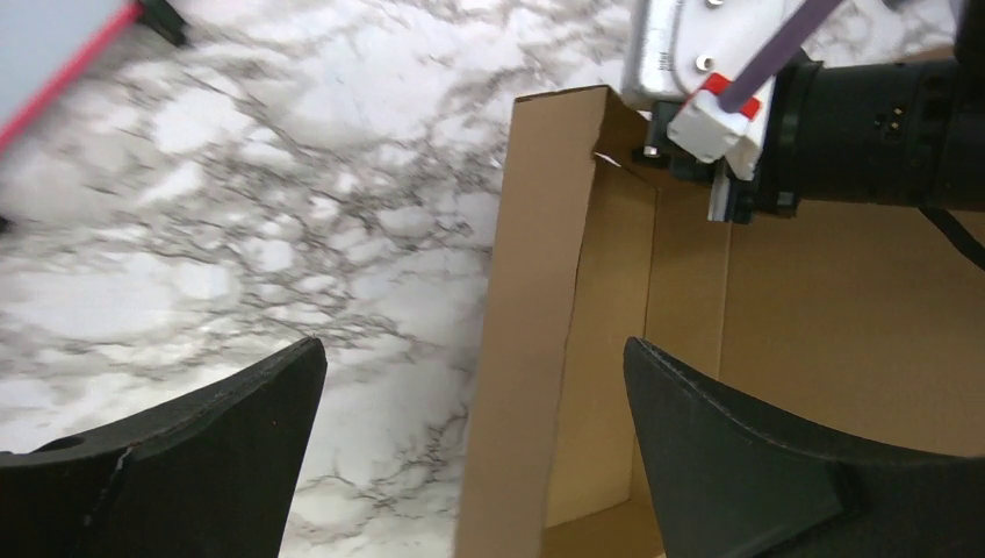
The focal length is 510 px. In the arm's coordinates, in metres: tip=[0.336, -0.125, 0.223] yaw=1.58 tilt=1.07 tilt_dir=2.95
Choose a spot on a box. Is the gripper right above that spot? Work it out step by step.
Box: pixel (819, 307)
Spot straight below the gripper: (380, 359)
Offset right in the picture ~ 0.258 m
Offset up in the picture ~ 0.030 m
Picture right, in the arm's axes = (cos(yaw), sin(yaw)) = (cos(1.58), sin(1.58)) = (-0.009, 1.000)
Picture up, in the arm's axes = (-sin(yaw), cos(yaw)) = (-1.000, -0.009)
Move = offset right * picture right + offset up * picture up = 0.258 * (-0.009, 1.000) + 0.030 * (-1.000, -0.009) = (-0.032, 0.258) m
Goal = tip + move = (0.336, -0.125) + (-0.032, 0.258) = (0.304, 0.133) m
Distance to move = sqrt((-0.032)**2 + 0.258**2) = 0.260 m
Lined up (within 0.02 m)? 0.260 >= 0.02, so no
